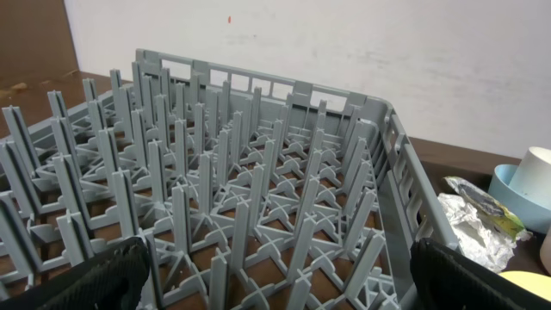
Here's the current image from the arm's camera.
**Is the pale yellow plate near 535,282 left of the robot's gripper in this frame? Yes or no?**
No.

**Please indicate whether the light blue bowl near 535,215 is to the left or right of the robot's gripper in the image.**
Right.

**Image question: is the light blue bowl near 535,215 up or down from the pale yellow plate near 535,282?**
Up.

